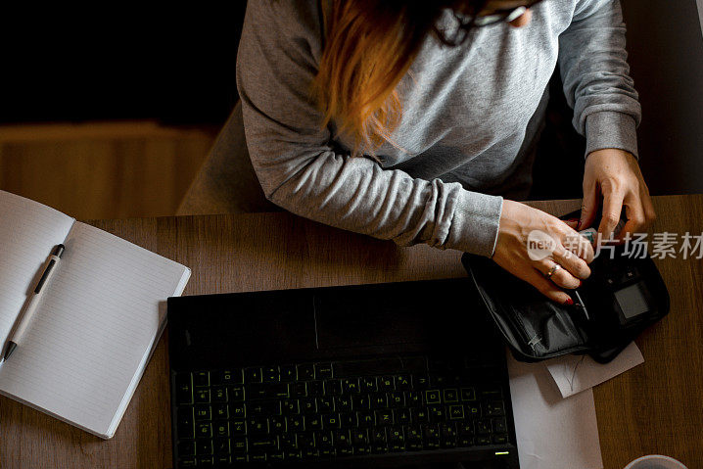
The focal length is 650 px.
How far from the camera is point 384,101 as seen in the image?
635 mm

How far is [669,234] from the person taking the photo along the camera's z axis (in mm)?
794

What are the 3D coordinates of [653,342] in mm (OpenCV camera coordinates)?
(352, 126, 760)

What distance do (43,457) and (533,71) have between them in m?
0.72

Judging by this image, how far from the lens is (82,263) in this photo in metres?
0.77

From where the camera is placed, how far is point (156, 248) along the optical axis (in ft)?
2.59

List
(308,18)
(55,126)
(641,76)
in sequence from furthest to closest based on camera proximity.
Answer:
(55,126) > (641,76) > (308,18)

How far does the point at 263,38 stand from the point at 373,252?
284 mm

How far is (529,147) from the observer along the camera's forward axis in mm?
957

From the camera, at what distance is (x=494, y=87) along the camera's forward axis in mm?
754

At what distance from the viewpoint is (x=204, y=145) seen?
4.78 feet

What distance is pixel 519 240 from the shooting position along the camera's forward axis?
76cm

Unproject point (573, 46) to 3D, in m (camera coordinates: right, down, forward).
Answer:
(0.30, -0.26, 0.90)

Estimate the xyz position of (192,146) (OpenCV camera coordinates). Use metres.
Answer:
(-0.35, -0.20, 1.46)

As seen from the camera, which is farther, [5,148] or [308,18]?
[5,148]

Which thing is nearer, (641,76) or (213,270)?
(213,270)

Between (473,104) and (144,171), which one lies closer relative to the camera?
(473,104)

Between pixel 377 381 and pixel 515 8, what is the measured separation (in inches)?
16.4

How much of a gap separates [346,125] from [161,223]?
278 mm

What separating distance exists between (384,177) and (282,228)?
0.46 ft

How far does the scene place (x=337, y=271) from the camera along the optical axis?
2.58 ft

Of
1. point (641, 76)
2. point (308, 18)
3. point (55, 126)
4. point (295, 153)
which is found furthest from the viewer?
point (55, 126)

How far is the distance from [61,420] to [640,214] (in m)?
0.72
